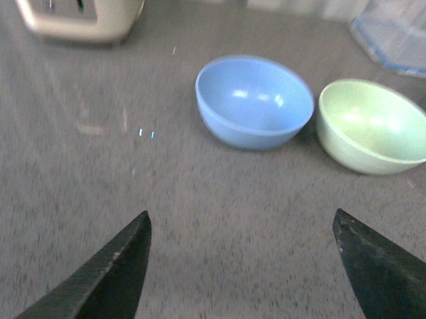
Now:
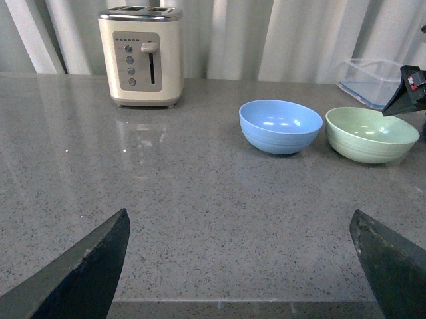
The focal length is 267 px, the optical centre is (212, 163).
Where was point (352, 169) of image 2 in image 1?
[337, 177]
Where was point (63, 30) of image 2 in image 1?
out of view
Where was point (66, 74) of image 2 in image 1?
out of view
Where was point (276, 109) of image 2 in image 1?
[255, 73]
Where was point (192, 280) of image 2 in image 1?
out of view
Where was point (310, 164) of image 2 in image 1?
[285, 165]
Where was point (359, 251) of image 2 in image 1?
on the gripper
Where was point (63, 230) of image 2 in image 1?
out of view
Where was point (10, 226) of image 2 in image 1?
out of view
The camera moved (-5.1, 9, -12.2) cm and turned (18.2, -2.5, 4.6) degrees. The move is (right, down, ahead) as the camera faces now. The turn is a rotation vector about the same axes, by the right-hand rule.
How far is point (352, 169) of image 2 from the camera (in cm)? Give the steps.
Match in image 1: (337, 177)
Lens distortion: small
Without the rotation = (337, 177) rotated by (-18.2, 2.5, -4.6) degrees = (365, 256)
Disparity in y = 256 - 169 = 87 px
Pixels from centre = 256 - 163 = 93 px
Depth = (focal length * move down - pixels from centre * move ahead) / disparity = (267 * 9 - 93 * (-12.2)) / 87 = (2403 - (-1134.6)) / 87 = 3537.6 / 87 = 40.7 cm
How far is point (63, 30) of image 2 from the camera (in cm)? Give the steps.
Match in image 1: out of view, so can't triangulate
Estimated depth ≈ 69.8 cm
